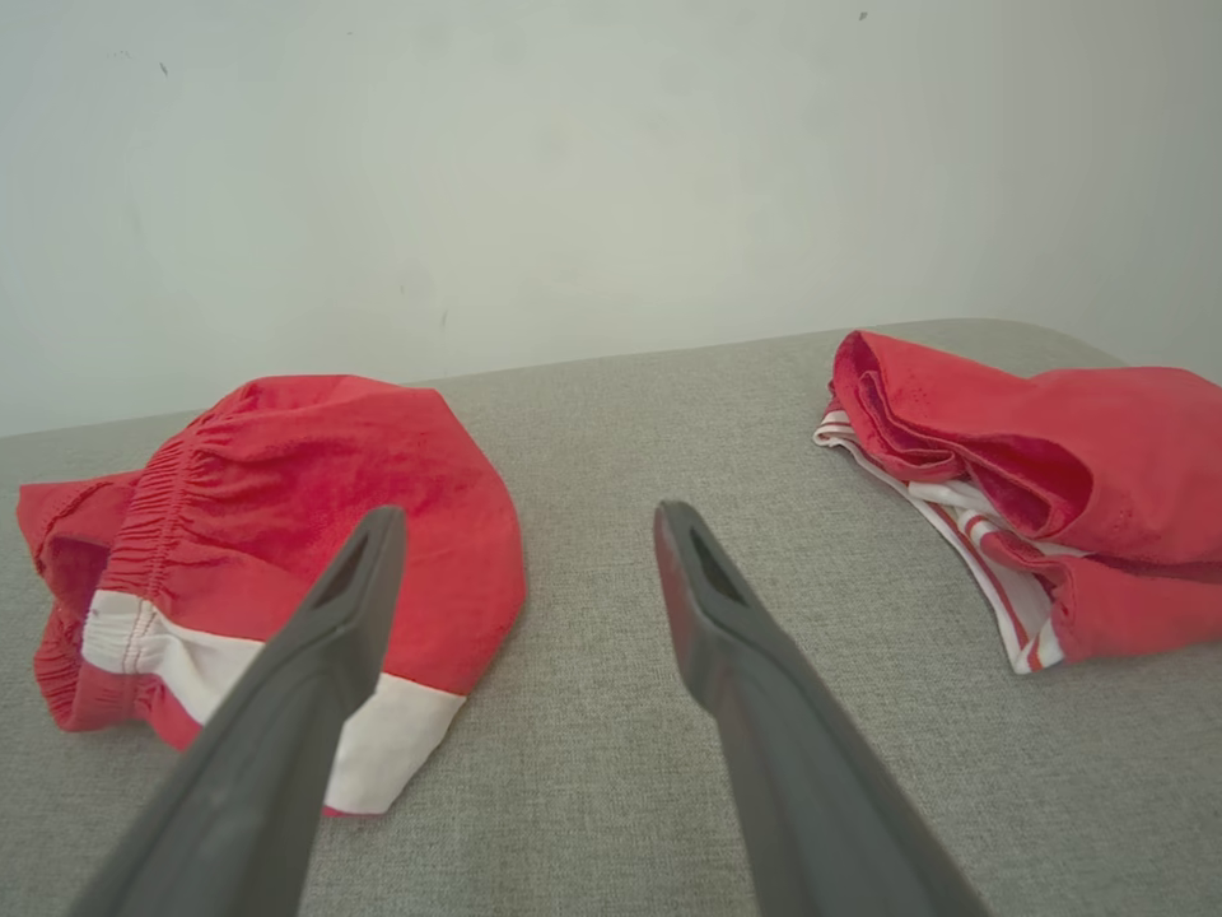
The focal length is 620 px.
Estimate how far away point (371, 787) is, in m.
0.18
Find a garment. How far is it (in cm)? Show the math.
Position in the image: (186, 545)
Edge pixels: (21, 489), (503, 638)
Size in the image = sqrt((503 - 21)^2 + (638 - 489)^2) = 505 px
Actual size: about 17.6 cm
Depth = focal length * actual size / size in the image = 620 * 17.6 / 505 = 21.6 cm
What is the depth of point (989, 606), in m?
0.22
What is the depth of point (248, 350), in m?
0.64
